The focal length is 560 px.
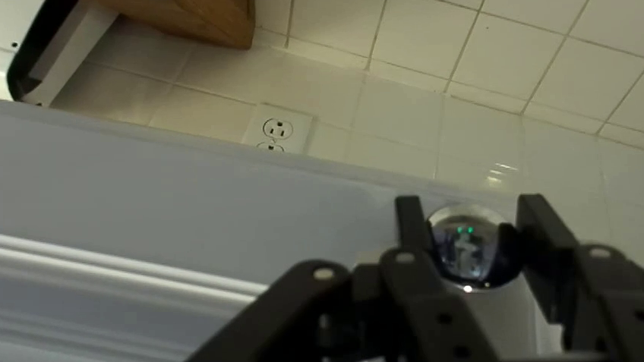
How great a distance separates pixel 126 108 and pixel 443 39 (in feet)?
1.302

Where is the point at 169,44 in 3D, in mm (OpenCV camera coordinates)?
(-195, -177, 735)

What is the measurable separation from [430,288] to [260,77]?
650 millimetres

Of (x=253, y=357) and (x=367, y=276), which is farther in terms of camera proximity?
(x=367, y=276)

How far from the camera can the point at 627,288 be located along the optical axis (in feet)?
0.342

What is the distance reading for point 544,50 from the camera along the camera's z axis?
0.686 meters

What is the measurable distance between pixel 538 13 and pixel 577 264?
609 mm

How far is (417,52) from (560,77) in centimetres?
19.4

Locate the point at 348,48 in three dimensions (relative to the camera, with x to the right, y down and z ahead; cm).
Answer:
(3.6, -18.1, 75.1)

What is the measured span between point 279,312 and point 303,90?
0.642 meters

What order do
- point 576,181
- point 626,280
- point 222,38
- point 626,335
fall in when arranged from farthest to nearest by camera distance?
point 576,181 > point 222,38 > point 626,280 > point 626,335

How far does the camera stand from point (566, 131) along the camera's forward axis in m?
0.776

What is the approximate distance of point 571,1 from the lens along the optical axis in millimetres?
627

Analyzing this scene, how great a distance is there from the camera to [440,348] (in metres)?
0.089

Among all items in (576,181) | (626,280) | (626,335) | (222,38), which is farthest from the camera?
(576,181)

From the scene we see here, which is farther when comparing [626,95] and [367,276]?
[626,95]

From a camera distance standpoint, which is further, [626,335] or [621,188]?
[621,188]

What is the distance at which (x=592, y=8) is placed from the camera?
0.628 metres

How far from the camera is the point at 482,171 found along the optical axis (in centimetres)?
70.3

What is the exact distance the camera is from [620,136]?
2.526ft

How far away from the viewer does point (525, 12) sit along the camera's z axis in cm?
65.0

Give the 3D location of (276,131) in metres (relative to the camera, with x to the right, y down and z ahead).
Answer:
(-0.055, -0.060, 0.683)

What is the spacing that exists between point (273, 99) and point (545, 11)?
35.2 centimetres
